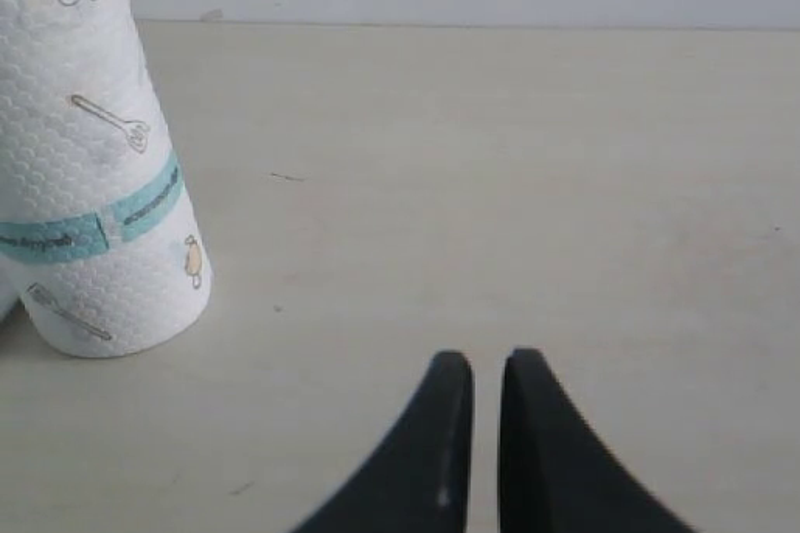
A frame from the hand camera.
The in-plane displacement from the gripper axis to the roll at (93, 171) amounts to 15.5 cm left and 2.4 cm down.
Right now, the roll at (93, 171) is 24.6 cm from the gripper tips.
